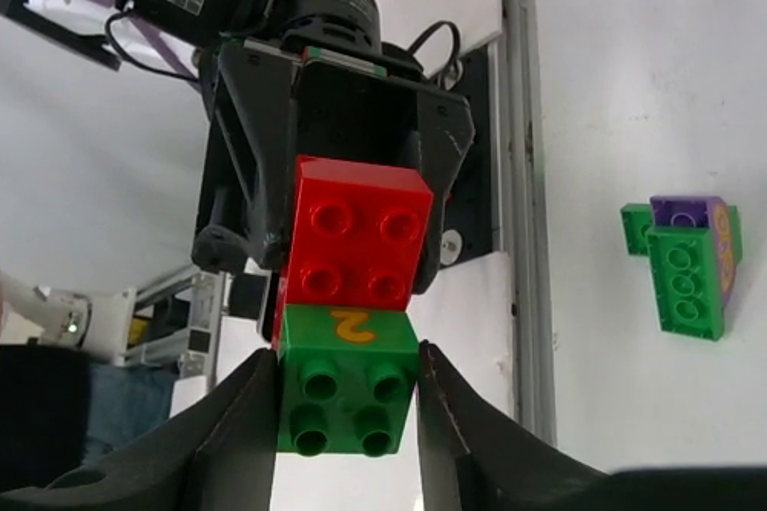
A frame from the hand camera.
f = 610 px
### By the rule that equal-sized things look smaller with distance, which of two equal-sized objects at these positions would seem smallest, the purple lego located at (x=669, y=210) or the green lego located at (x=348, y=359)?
the purple lego

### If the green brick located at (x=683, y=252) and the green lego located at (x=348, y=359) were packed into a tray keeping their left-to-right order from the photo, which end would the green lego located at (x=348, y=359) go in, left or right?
left

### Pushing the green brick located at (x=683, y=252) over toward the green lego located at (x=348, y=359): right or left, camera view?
left

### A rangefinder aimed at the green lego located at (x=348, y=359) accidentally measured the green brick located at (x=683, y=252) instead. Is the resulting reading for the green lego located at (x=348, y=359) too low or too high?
too high

